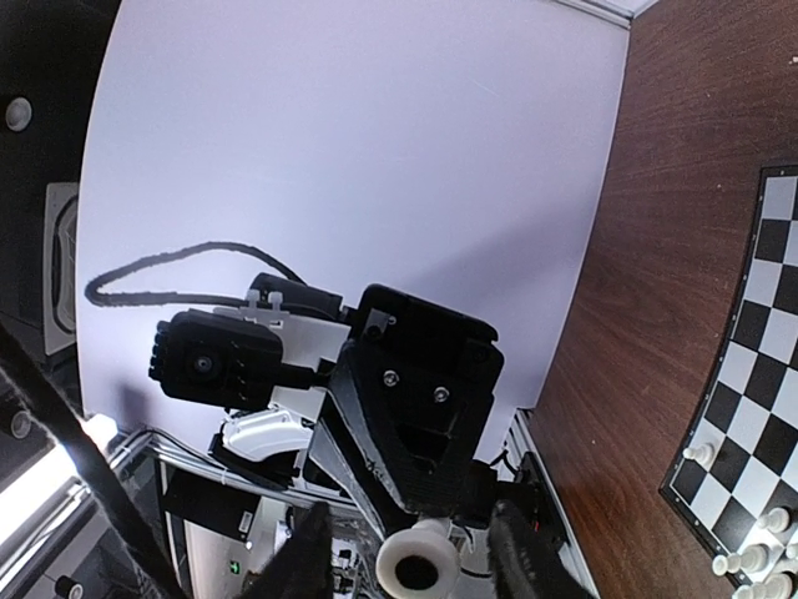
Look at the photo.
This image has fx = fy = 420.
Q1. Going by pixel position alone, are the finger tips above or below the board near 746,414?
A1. Below.

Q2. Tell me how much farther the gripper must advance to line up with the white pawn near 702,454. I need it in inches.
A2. 4.6 in.

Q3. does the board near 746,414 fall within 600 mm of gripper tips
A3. Yes.

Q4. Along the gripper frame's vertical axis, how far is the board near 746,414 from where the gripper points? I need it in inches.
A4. 3.0 in down.

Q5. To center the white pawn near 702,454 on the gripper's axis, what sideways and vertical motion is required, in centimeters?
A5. 21.8 cm to the right, 11.9 cm down.

